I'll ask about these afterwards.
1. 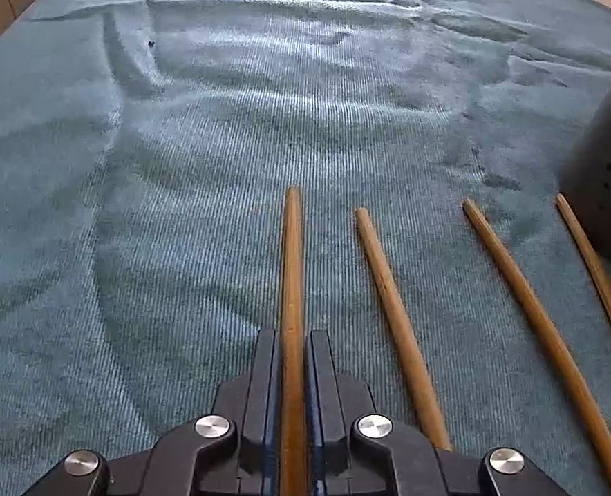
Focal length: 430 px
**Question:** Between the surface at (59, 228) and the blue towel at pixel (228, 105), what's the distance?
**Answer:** 3.7 inches

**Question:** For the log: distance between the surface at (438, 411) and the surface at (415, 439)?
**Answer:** 2.0 inches

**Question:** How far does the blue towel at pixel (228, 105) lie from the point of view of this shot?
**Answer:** 7.4 inches

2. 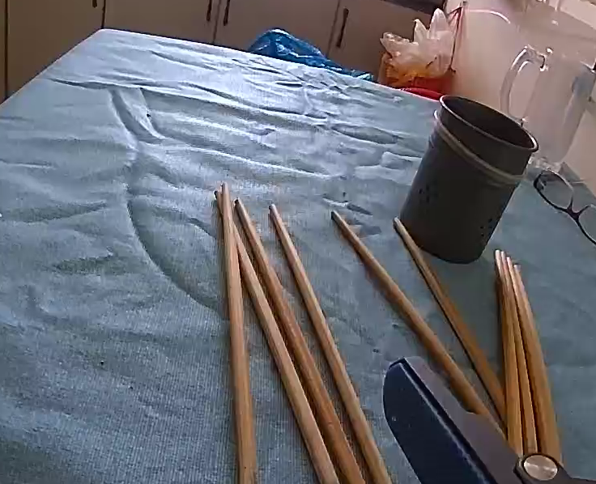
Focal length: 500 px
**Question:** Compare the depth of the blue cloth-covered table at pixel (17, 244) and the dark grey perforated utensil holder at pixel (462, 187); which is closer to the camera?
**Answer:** the blue cloth-covered table

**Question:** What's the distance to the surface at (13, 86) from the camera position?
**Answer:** 58.6 inches

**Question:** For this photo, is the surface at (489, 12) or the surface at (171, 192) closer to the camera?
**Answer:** the surface at (171, 192)

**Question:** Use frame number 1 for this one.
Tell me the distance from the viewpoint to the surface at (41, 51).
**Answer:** 8.2 inches

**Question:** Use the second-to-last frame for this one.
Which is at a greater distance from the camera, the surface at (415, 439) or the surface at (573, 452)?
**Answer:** the surface at (573, 452)

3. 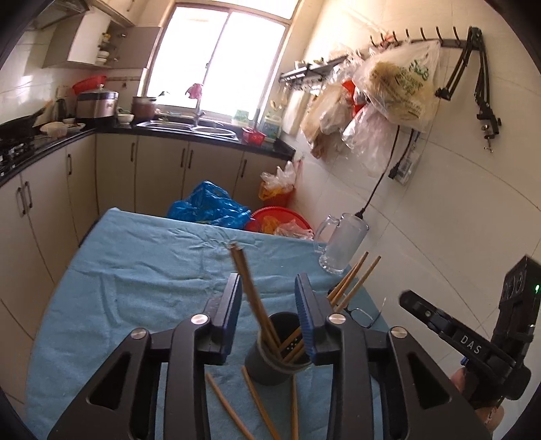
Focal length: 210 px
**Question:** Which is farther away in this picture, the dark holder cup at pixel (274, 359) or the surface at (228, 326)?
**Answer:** the dark holder cup at pixel (274, 359)

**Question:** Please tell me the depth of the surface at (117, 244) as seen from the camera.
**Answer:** 14.4 inches

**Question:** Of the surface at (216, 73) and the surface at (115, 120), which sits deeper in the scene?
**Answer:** the surface at (216, 73)

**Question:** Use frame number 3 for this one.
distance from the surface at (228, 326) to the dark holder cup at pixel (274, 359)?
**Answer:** 6.4 inches

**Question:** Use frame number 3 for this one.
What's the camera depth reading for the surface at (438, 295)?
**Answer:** 15.5 inches

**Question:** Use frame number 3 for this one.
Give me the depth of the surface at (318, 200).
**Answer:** 41.0 inches

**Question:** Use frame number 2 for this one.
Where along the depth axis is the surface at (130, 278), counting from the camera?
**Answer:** 10.2 inches

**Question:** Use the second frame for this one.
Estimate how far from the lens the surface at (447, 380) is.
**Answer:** 10.4 inches

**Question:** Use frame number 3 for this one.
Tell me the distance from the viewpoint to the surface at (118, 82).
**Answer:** 44.5 inches

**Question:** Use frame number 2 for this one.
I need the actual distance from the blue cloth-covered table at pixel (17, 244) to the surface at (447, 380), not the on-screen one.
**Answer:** 10.0 inches

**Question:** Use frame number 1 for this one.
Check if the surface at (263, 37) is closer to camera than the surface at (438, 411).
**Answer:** no

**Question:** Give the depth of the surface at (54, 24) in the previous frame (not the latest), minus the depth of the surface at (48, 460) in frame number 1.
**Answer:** 50.3 inches

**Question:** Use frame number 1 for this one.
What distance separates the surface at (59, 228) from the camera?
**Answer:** 5.7 inches

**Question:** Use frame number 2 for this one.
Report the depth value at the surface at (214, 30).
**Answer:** 57.1 inches

